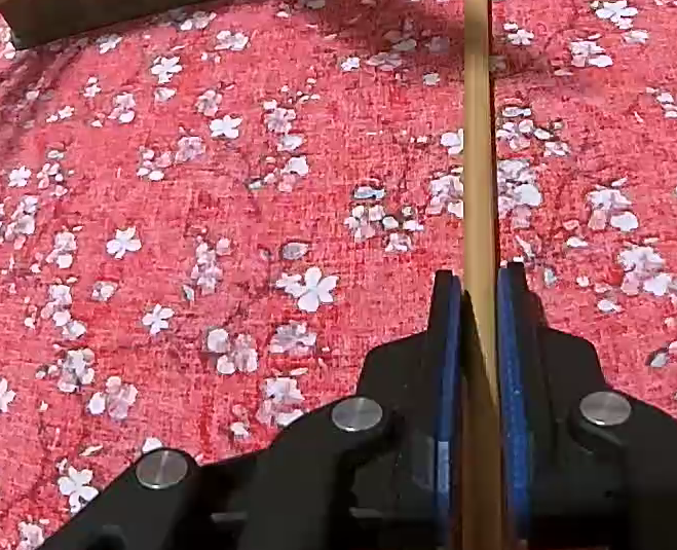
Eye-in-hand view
Report the depth value at point x=473, y=42.
Answer: Around 159 mm
How much distance separates the camera from point x=615, y=428?
Answer: Around 76 mm
Which has the larger distance to the camera, point x=54, y=57 or point x=325, y=306?
Answer: Point x=54, y=57
